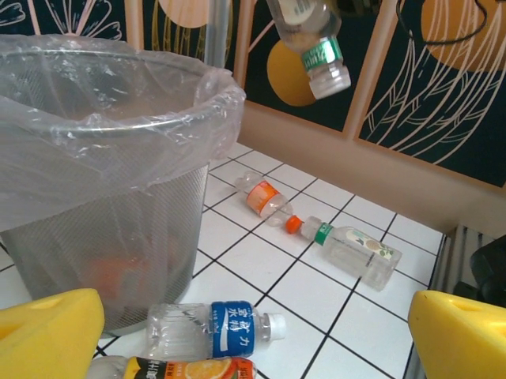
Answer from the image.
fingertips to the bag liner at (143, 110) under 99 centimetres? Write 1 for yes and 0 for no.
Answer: 1
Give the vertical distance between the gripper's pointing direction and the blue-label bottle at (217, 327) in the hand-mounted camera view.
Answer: 21.0 centimetres down in the tool frame.
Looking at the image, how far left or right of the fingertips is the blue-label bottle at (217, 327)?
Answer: 3.9 centimetres left to line up with the blue-label bottle at (217, 327).
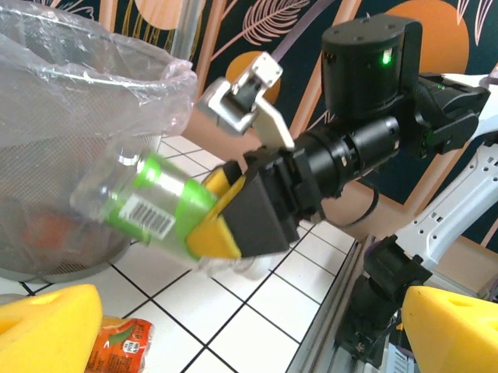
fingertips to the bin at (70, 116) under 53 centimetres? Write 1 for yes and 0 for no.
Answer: 1
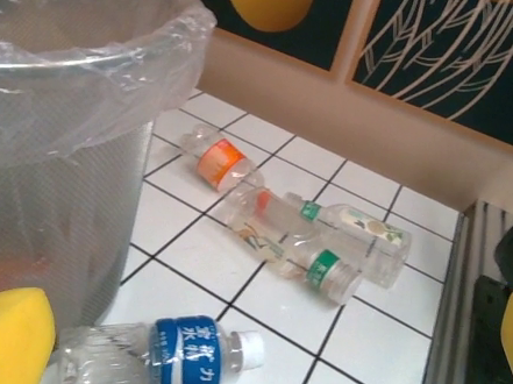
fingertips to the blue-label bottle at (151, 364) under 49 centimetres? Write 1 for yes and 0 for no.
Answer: 1
